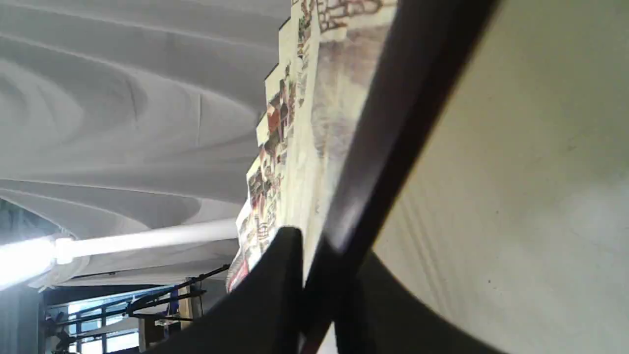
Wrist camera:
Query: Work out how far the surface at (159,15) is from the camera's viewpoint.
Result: 1.29 m
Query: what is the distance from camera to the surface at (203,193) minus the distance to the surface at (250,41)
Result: 1.06 m
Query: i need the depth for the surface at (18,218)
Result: 5.50 m
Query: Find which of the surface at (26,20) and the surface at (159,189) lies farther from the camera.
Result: the surface at (159,189)
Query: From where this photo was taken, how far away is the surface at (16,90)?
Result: 1.52 m
